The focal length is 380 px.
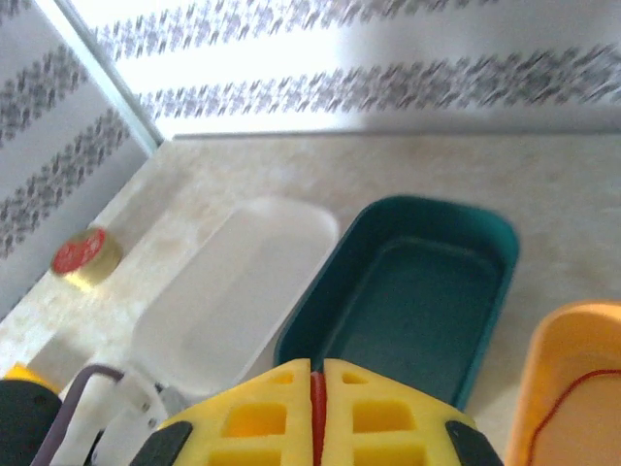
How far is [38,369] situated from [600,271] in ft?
2.22

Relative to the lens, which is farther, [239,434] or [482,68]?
[482,68]

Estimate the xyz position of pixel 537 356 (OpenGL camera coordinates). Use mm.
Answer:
(166, -87, -276)

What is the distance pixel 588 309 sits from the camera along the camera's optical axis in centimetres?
28.8

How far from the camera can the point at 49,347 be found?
0.53 metres

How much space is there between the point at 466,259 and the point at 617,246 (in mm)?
143

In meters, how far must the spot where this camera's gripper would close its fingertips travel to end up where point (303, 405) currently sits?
0.03

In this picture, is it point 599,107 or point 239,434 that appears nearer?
point 239,434

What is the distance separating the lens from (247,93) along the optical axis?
2.208ft

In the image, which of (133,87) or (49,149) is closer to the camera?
(49,149)

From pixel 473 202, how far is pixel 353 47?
27.3 centimetres

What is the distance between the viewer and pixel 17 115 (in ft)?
2.11

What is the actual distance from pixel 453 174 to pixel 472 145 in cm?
6.3

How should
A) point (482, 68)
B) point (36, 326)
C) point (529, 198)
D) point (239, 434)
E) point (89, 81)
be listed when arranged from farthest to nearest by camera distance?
point (89, 81) → point (36, 326) → point (482, 68) → point (529, 198) → point (239, 434)

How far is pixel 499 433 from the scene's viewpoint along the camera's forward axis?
306 millimetres

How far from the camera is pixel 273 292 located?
1.533ft

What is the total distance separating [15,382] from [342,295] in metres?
0.29

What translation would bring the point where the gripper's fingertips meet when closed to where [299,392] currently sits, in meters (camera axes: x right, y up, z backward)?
(-0.003, 0.005, 0.020)

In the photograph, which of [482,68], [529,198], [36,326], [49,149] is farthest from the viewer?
[49,149]

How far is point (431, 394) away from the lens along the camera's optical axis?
1.109ft

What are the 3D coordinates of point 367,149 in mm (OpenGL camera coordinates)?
(88, 136, -597)

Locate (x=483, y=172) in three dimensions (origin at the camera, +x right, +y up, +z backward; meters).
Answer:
(0.225, 0.084, -0.495)

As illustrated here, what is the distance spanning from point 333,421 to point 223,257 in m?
0.45

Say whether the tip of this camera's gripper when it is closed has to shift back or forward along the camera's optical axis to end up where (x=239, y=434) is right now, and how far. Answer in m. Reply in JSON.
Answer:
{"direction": "back", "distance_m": 0.023}

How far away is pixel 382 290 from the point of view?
0.42 meters

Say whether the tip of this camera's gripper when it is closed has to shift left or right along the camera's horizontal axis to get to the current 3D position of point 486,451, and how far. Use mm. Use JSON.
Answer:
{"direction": "right", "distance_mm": 26}

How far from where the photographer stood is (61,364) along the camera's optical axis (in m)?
0.50
